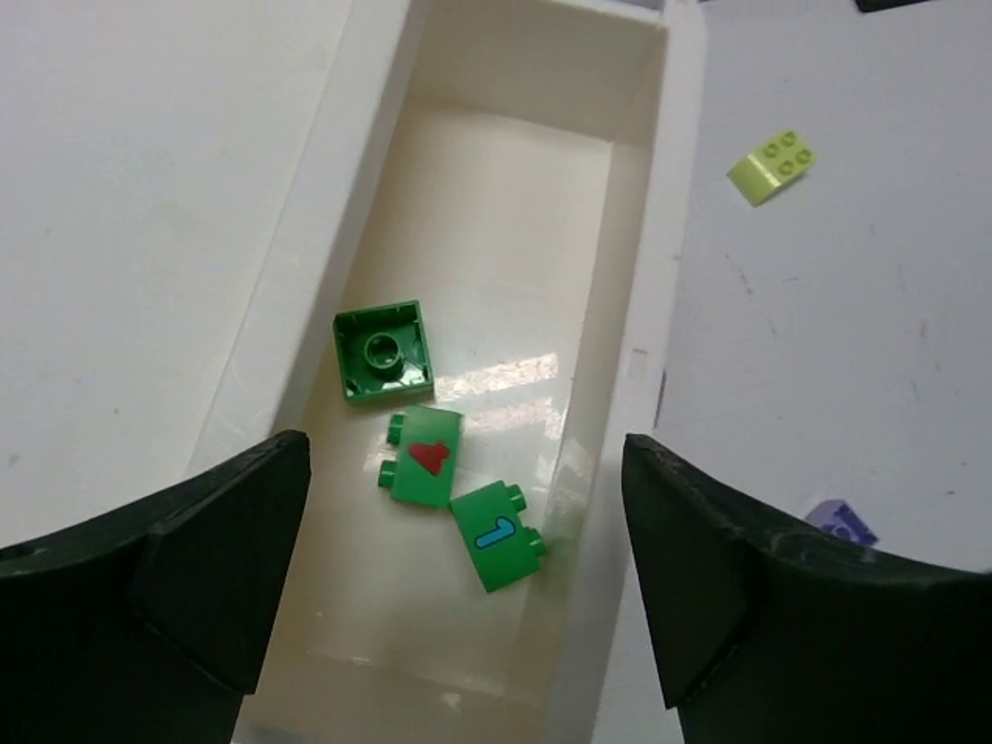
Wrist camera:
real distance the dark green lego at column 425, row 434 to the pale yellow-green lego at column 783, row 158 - 360 millimetres
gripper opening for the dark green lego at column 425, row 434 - 20 millimetres
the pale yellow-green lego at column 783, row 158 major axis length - 53 millimetres
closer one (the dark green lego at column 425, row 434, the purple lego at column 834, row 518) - the dark green lego
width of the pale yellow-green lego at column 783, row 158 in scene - 33 millimetres
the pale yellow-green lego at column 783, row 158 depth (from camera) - 424 millimetres
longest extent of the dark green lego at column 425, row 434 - 32 millimetres
